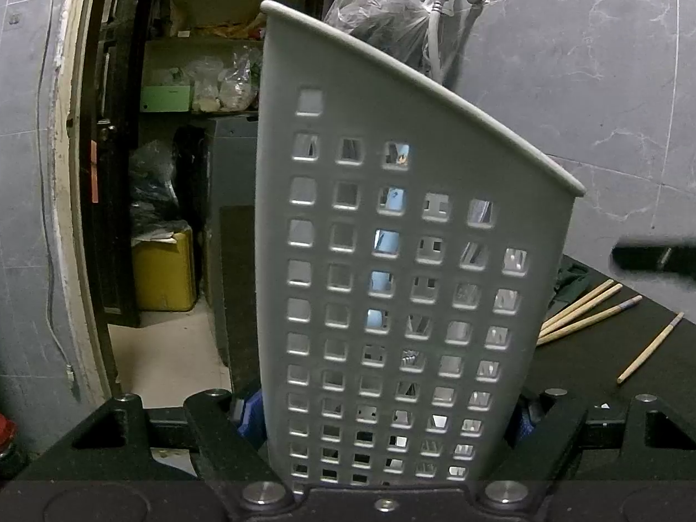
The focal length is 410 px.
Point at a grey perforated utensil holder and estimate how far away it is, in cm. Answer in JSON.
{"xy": [410, 225], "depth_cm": 8.0}
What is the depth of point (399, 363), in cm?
9.2
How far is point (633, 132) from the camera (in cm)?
45.7
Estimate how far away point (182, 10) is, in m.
1.54
